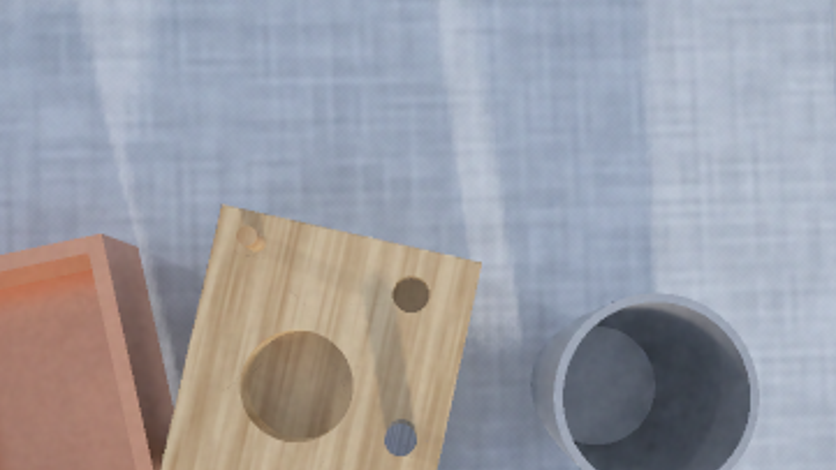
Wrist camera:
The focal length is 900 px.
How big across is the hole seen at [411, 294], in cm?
1.2
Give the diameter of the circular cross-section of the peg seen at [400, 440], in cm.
1.0
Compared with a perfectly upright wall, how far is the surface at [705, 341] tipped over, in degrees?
2
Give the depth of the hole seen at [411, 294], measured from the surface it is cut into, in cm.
1.0
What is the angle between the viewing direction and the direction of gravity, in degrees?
7
